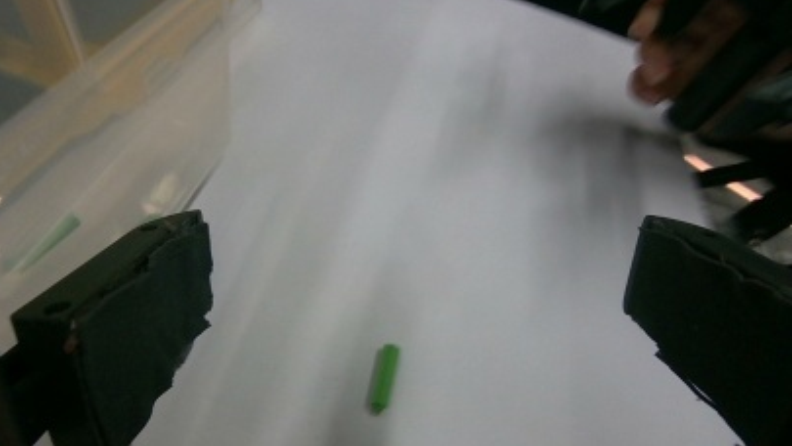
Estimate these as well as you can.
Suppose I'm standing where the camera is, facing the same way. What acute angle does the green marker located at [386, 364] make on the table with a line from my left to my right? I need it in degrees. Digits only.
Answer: 78
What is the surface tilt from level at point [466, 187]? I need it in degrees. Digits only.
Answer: 0
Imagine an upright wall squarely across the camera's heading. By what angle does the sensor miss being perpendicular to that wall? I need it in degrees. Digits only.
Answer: 38
